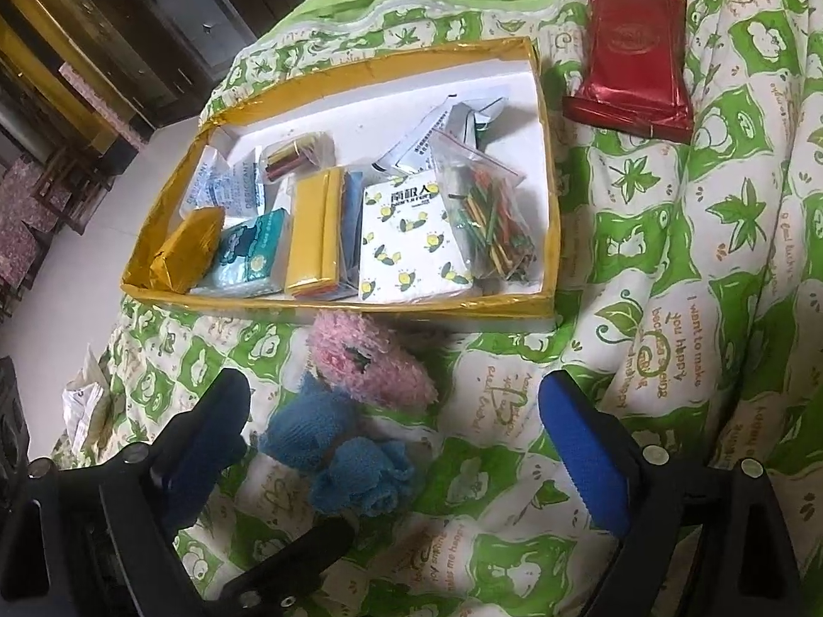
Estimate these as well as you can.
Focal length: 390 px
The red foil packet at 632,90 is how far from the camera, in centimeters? 17.3 cm
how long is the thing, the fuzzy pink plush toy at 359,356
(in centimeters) 5.8 cm
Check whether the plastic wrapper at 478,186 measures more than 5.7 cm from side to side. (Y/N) N
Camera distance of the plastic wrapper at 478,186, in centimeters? 17.4 cm
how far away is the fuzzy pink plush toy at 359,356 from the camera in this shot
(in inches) 5.6 in
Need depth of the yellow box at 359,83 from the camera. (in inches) 10.8 in
